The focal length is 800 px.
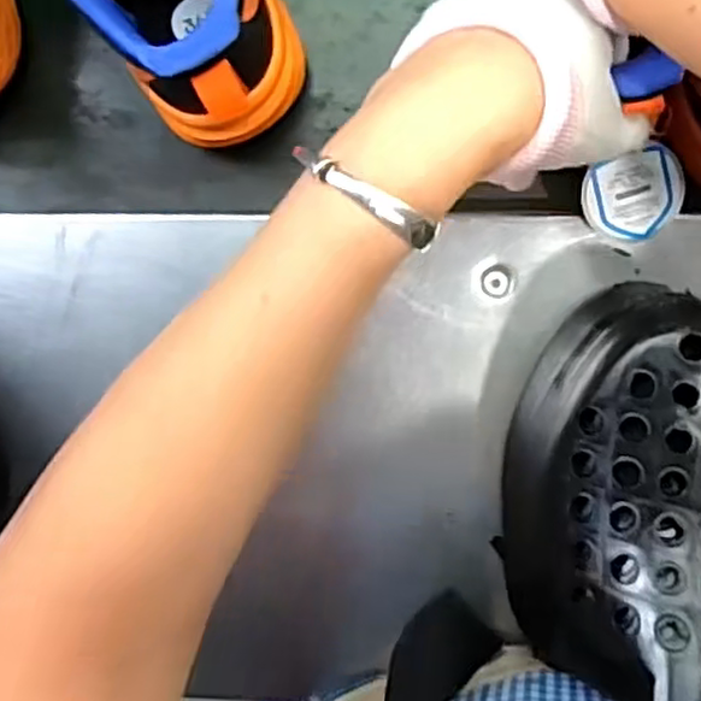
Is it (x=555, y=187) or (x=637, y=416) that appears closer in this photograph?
(x=637, y=416)

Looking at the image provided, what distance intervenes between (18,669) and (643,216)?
0.301m

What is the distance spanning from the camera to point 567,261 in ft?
1.239

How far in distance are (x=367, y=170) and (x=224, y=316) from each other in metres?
0.063

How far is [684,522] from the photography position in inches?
11.45

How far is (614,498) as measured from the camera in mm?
302

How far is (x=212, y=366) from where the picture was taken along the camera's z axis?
244mm

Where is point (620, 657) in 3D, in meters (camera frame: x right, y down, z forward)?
(0.096, 0.105, 0.294)

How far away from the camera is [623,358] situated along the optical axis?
0.299 metres

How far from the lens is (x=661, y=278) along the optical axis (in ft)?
1.226

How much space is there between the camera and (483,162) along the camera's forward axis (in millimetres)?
249

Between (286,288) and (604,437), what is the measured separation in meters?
0.140

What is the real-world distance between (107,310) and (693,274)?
28.9cm

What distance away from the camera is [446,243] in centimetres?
39.0

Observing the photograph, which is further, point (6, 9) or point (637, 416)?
point (6, 9)

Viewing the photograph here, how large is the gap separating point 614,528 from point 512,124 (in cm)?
15.4

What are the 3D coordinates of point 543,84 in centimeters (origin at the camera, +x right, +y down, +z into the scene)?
(6.4, -8.9, 25.2)

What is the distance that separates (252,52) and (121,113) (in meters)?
0.096

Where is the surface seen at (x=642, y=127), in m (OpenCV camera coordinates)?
(0.121, -0.093, 0.316)

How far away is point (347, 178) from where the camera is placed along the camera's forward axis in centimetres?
24.6
